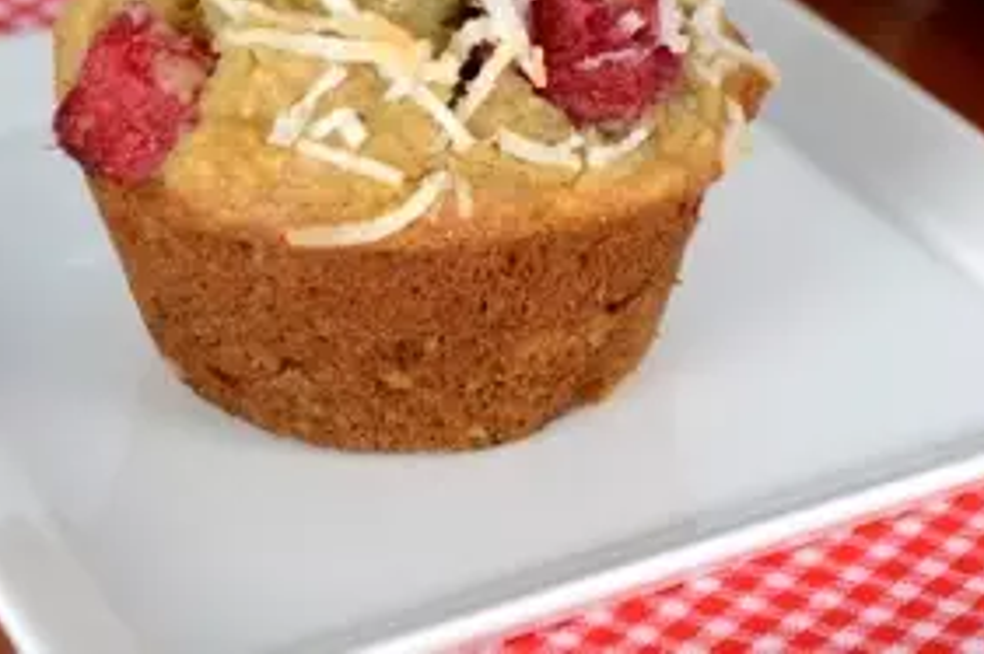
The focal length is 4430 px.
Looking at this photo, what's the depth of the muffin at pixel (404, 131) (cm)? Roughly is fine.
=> 47 centimetres
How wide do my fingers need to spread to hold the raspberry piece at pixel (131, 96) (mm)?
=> 17 millimetres
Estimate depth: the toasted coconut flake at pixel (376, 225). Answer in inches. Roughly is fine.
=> 18 inches
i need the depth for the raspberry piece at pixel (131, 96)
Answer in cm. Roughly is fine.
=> 47 centimetres
